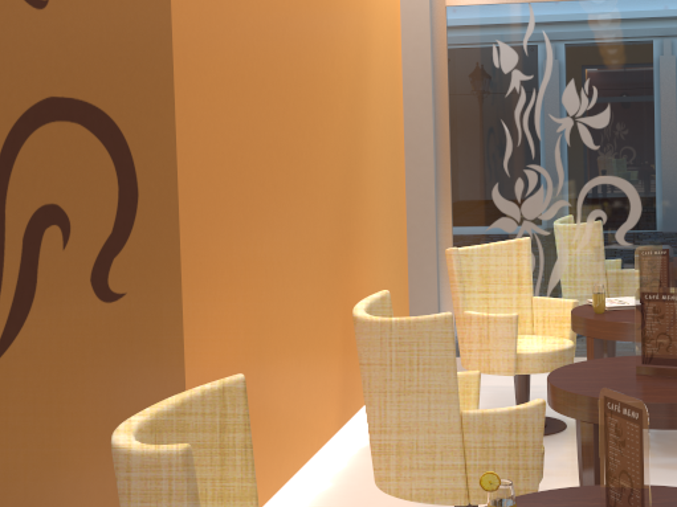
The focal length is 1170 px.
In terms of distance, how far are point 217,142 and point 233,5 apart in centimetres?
58

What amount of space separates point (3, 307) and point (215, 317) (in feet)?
4.84

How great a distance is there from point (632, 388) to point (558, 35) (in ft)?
13.3

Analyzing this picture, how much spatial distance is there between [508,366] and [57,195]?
337cm

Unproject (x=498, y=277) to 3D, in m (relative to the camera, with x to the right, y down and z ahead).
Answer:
(0.92, 0.14, 6.71)

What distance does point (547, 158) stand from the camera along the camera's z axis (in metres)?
7.79

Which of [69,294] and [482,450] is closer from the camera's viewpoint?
[69,294]

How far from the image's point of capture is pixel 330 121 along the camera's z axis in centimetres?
605

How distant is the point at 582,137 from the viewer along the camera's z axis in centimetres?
772

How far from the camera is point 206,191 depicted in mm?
4331

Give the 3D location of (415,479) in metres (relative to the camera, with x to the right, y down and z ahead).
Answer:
(0.27, 0.77, 4.05)

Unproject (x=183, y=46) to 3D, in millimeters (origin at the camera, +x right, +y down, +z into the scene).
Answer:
(-536, -720, 4127)

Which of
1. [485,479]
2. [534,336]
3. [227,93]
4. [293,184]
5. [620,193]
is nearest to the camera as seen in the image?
[485,479]

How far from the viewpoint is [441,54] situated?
789cm

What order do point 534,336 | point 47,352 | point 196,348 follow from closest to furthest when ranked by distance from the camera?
point 47,352, point 196,348, point 534,336

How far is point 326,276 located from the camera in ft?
19.5

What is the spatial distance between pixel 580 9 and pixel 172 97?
14.2 ft

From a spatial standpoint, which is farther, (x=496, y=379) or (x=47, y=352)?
(x=496, y=379)

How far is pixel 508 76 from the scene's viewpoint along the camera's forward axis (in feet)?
25.6

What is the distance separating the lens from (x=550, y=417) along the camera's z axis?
6599mm

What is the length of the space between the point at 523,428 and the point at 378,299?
796 millimetres

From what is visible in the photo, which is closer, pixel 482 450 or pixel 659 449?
pixel 482 450

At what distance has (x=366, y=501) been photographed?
17.3ft
